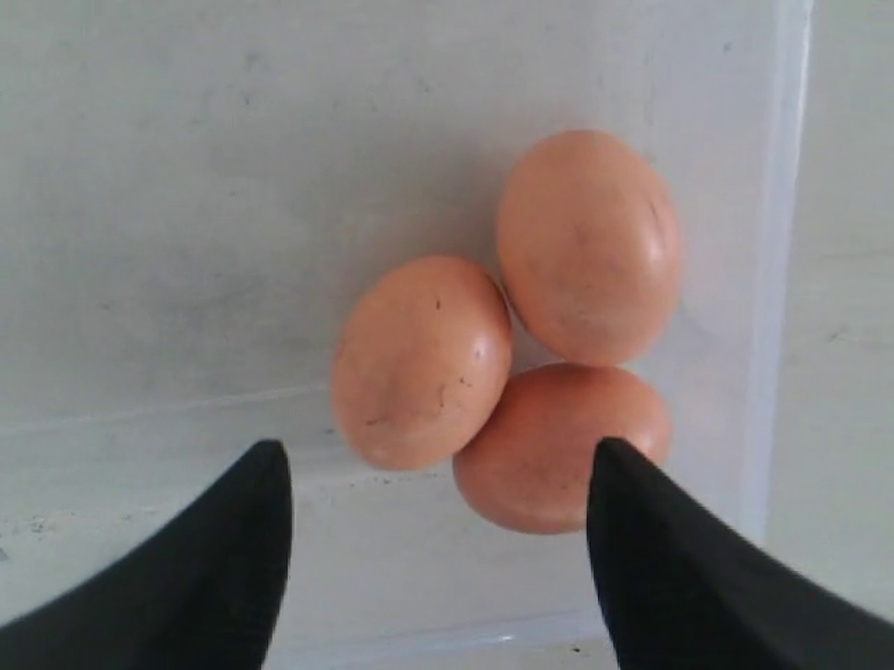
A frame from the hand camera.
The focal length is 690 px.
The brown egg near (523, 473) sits 48mm from the gripper's fingertips.
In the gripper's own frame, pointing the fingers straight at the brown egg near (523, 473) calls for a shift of 20mm right and 23mm down.
